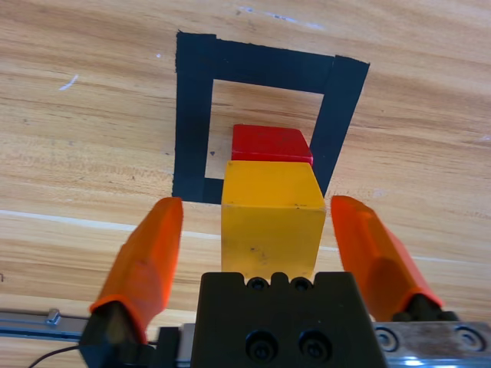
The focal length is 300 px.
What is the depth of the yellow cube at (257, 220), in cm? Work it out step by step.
Real size ≈ 4.0 cm
Edge pixels: (222, 220), (324, 220)
Size in the image = 324 − 222 = 102 px
Depth = focal length × real size ÷ size in the image = 300 × 4.0 ÷ 102 = 11.8 cm
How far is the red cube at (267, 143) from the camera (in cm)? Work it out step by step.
Real size ≈ 3.9 cm
Edge pixels: (233, 141), (308, 147)
Size in the image = √((308 − 233)² + (147 − 141)²) = 75 px
Depth = focal length × real size ÷ size in the image = 300 × 3.9 ÷ 75 = 15.6 cm
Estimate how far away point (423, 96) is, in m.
0.169
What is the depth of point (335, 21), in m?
0.149
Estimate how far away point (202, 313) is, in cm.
7.2
